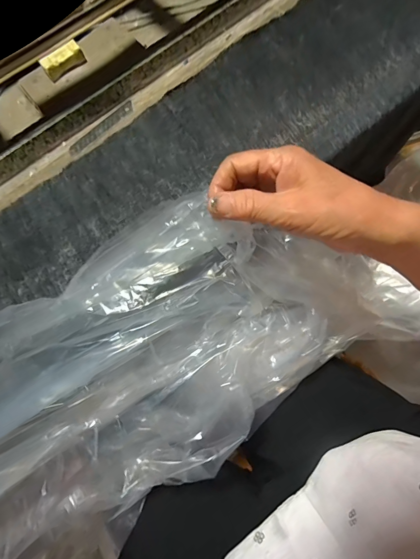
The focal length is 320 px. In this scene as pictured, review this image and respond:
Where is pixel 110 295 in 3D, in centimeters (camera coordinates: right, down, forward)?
(-10.0, 1.6, 31.8)

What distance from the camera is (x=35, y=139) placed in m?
0.35

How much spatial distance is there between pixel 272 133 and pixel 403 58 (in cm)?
18.4

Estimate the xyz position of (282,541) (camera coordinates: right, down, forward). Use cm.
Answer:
(6.4, 23.2, 28.0)

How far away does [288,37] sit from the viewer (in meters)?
0.39

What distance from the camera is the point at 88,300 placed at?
31.5cm

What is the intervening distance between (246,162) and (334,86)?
0.746ft

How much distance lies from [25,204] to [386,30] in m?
0.47

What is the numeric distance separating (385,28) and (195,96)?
0.807 ft

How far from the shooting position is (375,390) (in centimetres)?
43.1

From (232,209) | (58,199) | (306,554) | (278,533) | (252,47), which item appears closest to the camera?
(232,209)

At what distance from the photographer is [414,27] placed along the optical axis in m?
0.39

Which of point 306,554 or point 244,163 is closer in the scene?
point 244,163

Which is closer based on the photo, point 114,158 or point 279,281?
point 279,281

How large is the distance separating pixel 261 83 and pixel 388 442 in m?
0.41

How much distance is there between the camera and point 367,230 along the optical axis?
215 mm

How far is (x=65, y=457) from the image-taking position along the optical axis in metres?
0.29

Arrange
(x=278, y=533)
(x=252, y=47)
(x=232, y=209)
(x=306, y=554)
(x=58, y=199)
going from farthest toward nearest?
(x=252, y=47), (x=58, y=199), (x=278, y=533), (x=306, y=554), (x=232, y=209)

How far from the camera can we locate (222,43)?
40.3cm

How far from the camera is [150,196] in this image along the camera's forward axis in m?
0.35

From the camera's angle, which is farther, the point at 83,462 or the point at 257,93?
the point at 257,93

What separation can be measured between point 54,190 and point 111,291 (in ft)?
0.46

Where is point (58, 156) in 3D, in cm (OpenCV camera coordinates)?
(-17.8, -14.5, 37.3)
